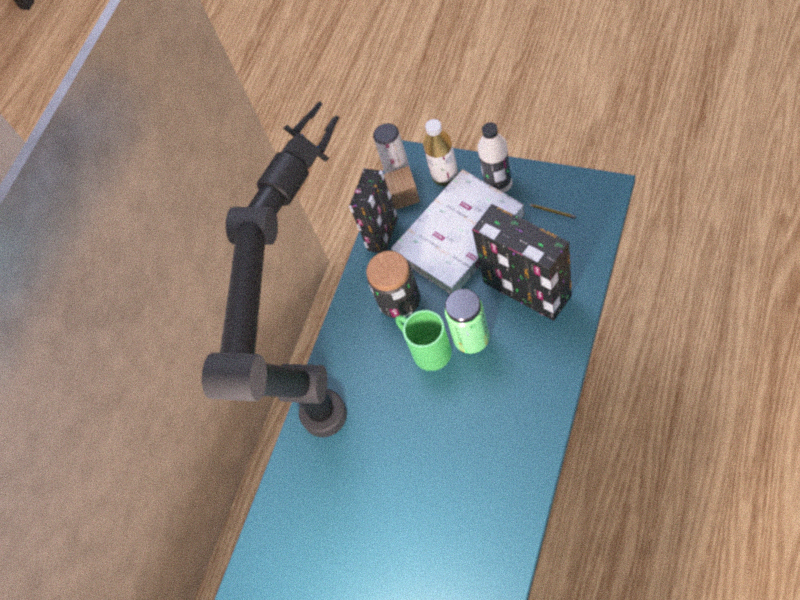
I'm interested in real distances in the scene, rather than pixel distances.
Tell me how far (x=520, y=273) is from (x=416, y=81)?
1.46 metres

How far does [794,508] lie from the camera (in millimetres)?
2134

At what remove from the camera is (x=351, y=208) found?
5.717 feet

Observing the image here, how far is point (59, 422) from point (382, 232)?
69.4cm

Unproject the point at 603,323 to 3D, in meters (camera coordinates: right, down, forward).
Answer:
(0.535, 0.062, 2.439)

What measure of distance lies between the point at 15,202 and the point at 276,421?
1170 mm

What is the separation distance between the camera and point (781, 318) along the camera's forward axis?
235.5 cm

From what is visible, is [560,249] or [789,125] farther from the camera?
[789,125]

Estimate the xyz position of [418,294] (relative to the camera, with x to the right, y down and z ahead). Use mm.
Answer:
(35, -11, 1779)

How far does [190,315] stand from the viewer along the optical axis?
2011mm

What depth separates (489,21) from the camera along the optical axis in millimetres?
3013

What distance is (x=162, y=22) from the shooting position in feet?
5.62

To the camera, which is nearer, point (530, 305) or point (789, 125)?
point (530, 305)

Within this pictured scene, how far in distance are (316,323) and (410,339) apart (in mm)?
923

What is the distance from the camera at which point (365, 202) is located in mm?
1733

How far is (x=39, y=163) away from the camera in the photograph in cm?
148.0

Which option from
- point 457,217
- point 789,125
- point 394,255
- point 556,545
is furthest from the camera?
point 789,125
